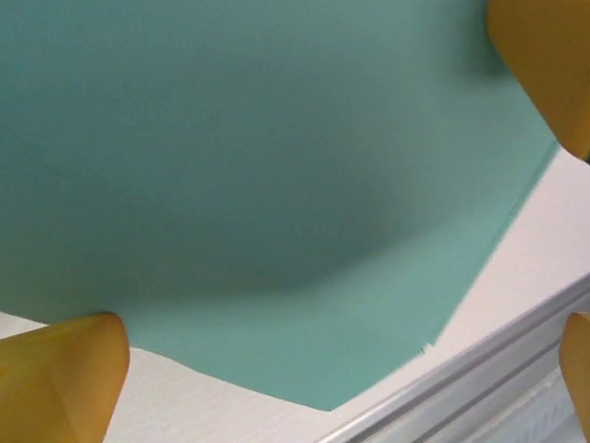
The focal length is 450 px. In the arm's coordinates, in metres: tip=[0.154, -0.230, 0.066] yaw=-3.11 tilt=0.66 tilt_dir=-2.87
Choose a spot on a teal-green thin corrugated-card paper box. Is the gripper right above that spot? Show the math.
Teal-green thin corrugated-card paper box: at (262, 145)
Where the gripper would land: (276, 269)
Gap right in the picture ≈ -0.005 m
Gap up in the picture ≈ 0.035 m
Picture right, in the arm's axes = (cos(yaw), sin(yaw)) = (cos(-3.11), sin(-3.11)) = (-1.000, -0.032)
Picture up, in the arm's axes = (-sin(yaw), cos(yaw)) = (0.032, -1.000)
Move = gap right · picture right + gap up · picture up = -0.005 · (-1.000, -0.032) + 0.035 · (0.032, -1.000) = (0.006, -0.035) m
Target = tip + move = (0.154, -0.230) + (0.006, -0.035) = (0.160, -0.265) m
Length of the move = √(0.006² + (-0.035)²) = 0.036 m
Lined up (within 0.02 m)? 0.036 ≥ 0.02, so no
